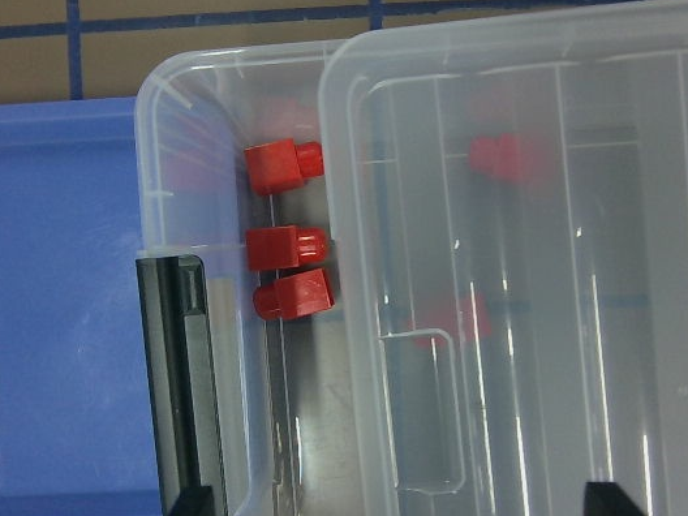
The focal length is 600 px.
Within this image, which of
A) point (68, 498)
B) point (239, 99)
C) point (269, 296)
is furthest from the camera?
point (68, 498)

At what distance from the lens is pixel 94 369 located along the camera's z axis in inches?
19.00

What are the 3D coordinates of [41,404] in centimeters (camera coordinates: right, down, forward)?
(-24.4, 11.8, 48.4)

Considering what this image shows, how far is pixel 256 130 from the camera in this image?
0.420 meters

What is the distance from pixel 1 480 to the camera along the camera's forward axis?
0.485 metres

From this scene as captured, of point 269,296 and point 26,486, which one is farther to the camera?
point 26,486

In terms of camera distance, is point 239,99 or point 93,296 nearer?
point 239,99

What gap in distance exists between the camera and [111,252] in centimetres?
48.2

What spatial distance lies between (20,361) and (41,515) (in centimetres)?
12.2

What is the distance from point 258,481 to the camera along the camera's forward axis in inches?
17.29

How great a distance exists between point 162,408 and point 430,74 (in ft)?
0.746

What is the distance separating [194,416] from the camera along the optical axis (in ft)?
1.015

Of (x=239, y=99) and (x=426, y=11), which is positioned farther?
(x=426, y=11)

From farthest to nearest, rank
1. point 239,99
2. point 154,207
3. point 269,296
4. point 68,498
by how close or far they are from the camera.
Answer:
point 68,498 → point 269,296 → point 239,99 → point 154,207

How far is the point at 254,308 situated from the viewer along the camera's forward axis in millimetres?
450

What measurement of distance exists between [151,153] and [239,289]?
13.8 centimetres

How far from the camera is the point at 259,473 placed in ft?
1.466

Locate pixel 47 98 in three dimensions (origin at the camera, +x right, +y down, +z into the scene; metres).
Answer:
(-0.235, -0.126, 0.485)

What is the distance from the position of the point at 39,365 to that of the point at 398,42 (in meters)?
0.379

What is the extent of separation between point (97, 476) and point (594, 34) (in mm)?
468

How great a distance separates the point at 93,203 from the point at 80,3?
158 mm

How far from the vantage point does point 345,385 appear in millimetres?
476

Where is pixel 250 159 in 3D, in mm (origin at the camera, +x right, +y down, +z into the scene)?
(-68, -72, 444)
